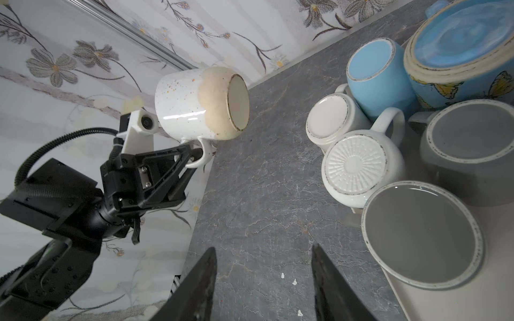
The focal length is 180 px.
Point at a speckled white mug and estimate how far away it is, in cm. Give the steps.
Location: (192, 102)
Opposite edges: (166, 131), (245, 84)
Span in the image = √((245 − 166)² + (131 − 84)²) = 92 px
Actual span ≈ 11.6 cm
Distance from the camera = focal length × actual span / span in the image = 180 × 11.6 / 92 = 22.7 cm
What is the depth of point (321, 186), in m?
0.348
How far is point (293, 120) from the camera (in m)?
0.467
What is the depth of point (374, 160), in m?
0.205
